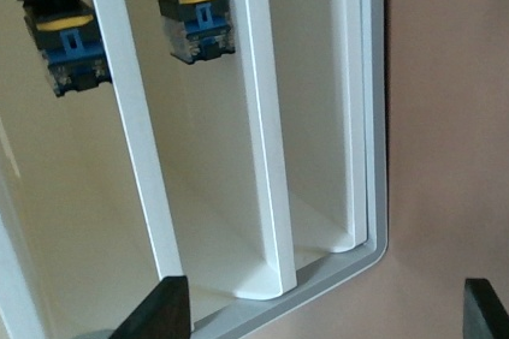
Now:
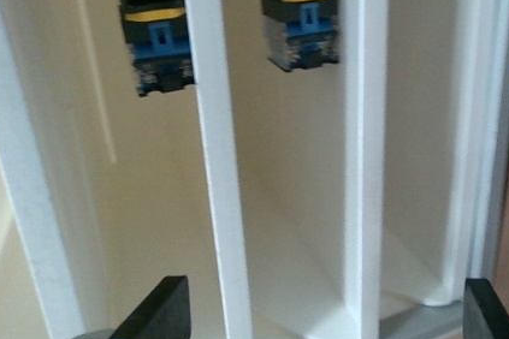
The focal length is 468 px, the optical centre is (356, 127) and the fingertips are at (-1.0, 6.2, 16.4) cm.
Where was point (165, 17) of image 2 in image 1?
[74, 24]
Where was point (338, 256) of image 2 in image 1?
[254, 221]
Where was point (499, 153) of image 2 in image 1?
[378, 117]
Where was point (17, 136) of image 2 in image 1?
out of view
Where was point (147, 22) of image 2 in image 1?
[58, 30]
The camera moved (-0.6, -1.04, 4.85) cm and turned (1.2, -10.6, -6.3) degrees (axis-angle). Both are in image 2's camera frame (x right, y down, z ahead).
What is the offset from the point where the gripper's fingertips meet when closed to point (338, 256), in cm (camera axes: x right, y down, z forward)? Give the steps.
In image 1: (254, 221)
Lens distortion: small
Without the rotation = (254, 221) rotated by (-1.2, 10.6, 6.3) degrees = (332, 222)
Disparity in y = 222 - 256 = -34 px
Pixels from centre = 222 - 127 = 95 px
Depth = (focal length * move down - pixels from centre * move ahead) / disparity = (468 * (-1.04) - 95 * 4.85) / (-34) = (-486.72 - 460.75) / (-34) = -947.47 / (-34) = 27.9 cm
Right of the camera = (x - centre x) * depth / focal length = (338 - 356) * 27.9 / 468 = -1.1 cm
Down from the camera = (y - centre y) * depth / focal length = (256 - 127) * 27.9 / 468 = 7.7 cm
Offset = (right, down, depth) - fingertips = (-1.1, 7.7, 27.9) - (-1.0, 6.2, 16.4) = (-0.1, 1.5, 11.5) cm
Between the fingers? no
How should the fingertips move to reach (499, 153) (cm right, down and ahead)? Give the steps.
In image 1: (378, 117)
Lens distortion: small
Without the rotation = (378, 117) rotated by (-1.2, 10.6, 6.3) degrees = (467, 134)
Disparity in x = 467 - 499 = -32 px
Pixels from centre = 467 - 356 = 111 px
Depth = (focal length * move right - pixels from centre * move ahead) / disparity = (468 * (-0.6) - 111 * 4.85) / (-32) = (-280.8 - 538.35) / (-32) = -819.15 / (-32) = 25.6 cm
Right of the camera = (x - centre x) * depth / focal length = (499 - 356) * 25.6 / 468 = 7.8 cm
Down from the camera = (y - centre y) * depth / focal length = (153 - 127) * 25.6 / 468 = 1.4 cm
Offset = (right, down, depth) - fingertips = (7.8, 1.4, 25.6) - (-1.0, 6.2, 16.4) = (8.8, -4.8, 9.2) cm
Between the fingers? no
